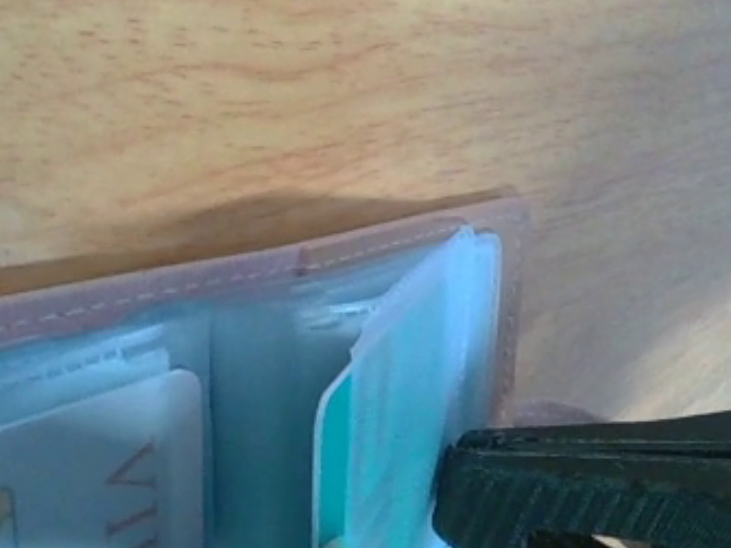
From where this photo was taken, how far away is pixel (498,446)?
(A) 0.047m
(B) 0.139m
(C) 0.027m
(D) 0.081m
B
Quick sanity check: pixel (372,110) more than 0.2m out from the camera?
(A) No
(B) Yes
A
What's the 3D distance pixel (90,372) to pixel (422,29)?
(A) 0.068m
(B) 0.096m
A
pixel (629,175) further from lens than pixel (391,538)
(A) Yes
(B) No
A
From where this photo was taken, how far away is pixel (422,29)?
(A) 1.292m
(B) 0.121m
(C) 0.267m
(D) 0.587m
B
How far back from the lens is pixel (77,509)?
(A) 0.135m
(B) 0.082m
B
